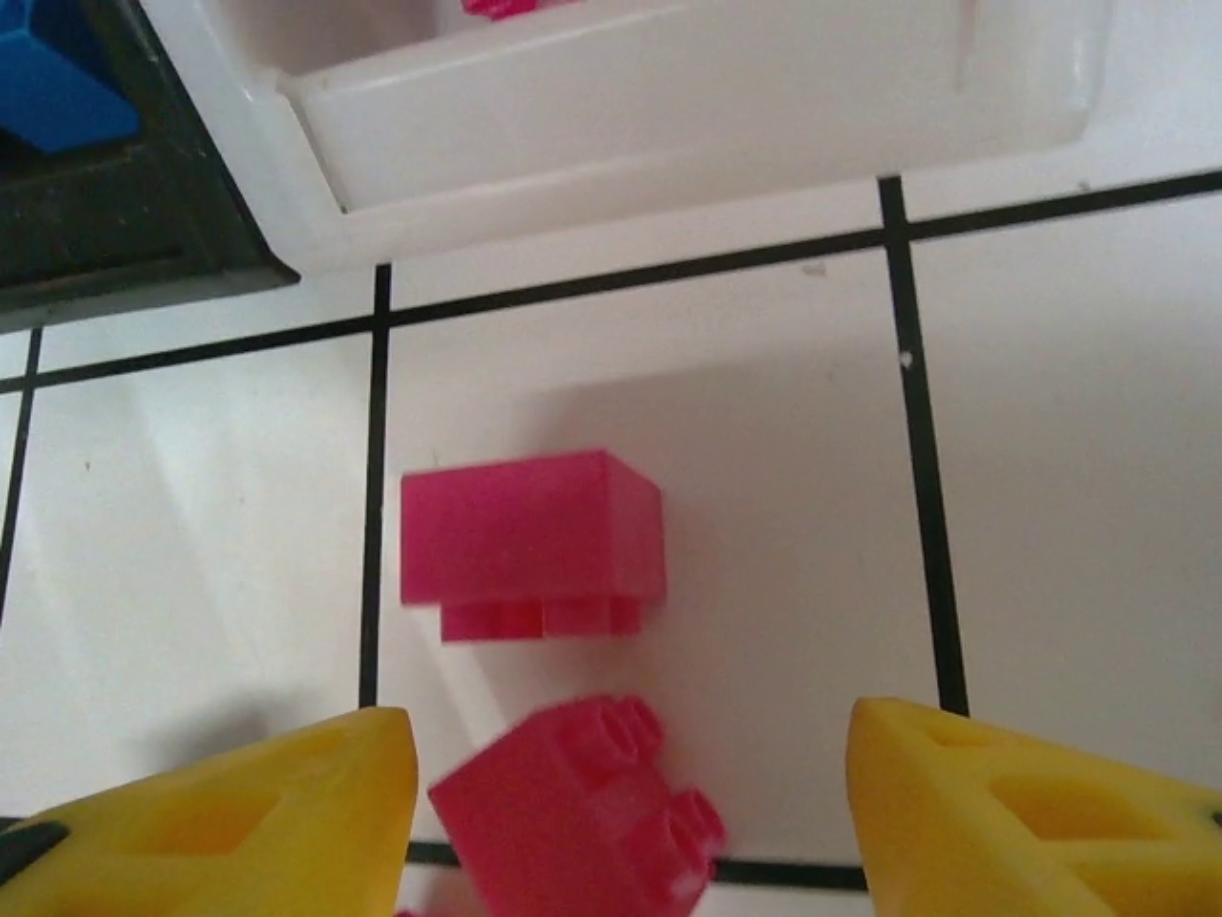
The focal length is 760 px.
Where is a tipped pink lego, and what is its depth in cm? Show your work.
Position in the image: (535, 545)
Edges: (527, 460), (536, 639)
Size in pixels = √((536 - 527)² + (639 - 460)²) = 179 px
Physical size ≈ 2.5 cm
Distance = focal length · physical size / size in pixels = 760 · 2.5 / 179 = 10.6 cm
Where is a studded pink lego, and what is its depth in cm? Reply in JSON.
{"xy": [573, 803], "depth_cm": 9.2}
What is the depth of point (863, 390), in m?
0.123
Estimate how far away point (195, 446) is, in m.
0.163
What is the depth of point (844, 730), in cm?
11.3
